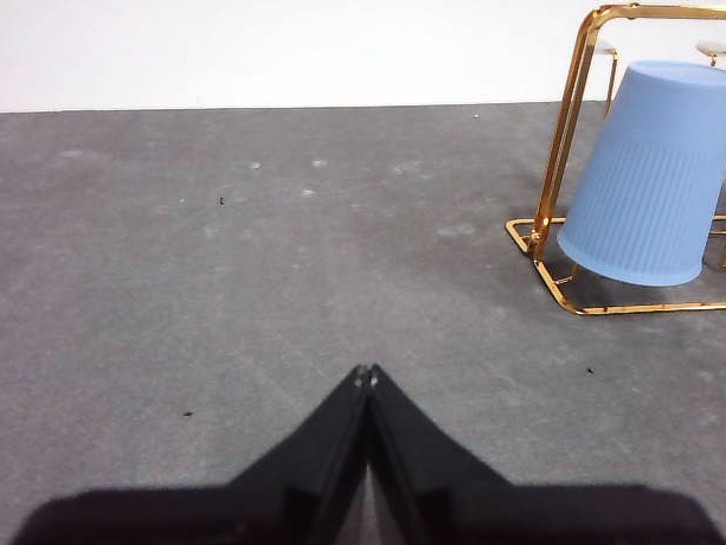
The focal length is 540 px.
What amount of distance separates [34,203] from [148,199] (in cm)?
9.1

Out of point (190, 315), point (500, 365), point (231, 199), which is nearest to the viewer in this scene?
point (500, 365)

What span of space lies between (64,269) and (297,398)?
0.21 m

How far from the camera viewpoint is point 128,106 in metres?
0.68

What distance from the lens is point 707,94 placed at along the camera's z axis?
0.841 feet

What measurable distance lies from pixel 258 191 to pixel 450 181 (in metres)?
0.18

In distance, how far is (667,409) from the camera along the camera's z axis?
0.28 meters

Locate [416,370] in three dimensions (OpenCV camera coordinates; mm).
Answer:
(30, 55, 304)

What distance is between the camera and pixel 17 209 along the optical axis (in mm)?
449

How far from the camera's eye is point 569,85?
1.105ft

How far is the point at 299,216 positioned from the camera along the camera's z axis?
0.45 metres

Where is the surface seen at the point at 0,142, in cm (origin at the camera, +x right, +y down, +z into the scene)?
(-38.3, -13.7, 57.3)

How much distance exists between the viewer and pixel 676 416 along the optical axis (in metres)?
0.28

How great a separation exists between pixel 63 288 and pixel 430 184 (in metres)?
0.32

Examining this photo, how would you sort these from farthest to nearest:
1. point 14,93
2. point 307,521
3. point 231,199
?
point 14,93, point 231,199, point 307,521

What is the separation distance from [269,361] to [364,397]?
20.5 centimetres

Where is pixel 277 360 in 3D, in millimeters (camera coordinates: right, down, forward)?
(-49, 51, 308)

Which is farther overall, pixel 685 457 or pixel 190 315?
pixel 190 315

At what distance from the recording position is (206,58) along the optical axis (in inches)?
26.06

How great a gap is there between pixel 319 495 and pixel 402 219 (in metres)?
0.39

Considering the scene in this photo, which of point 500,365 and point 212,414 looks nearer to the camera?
point 212,414

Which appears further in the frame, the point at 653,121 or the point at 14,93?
the point at 14,93

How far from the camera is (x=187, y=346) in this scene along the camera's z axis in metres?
0.32
